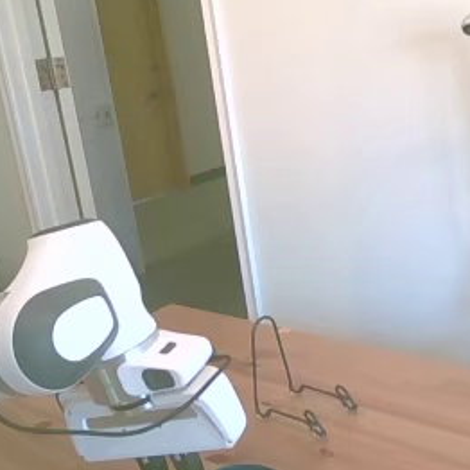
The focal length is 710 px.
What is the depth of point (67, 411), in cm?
74.7
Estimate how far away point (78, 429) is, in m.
0.750
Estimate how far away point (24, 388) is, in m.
0.590
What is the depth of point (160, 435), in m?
0.711
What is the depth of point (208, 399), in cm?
66.7
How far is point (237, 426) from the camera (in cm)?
68.7
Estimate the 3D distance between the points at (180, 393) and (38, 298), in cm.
16.6
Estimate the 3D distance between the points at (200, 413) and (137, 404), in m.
0.064
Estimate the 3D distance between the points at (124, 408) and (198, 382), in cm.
8.4
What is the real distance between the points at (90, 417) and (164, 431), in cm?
8.9
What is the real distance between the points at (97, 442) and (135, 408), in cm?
8.6
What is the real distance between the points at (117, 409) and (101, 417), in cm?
4.4
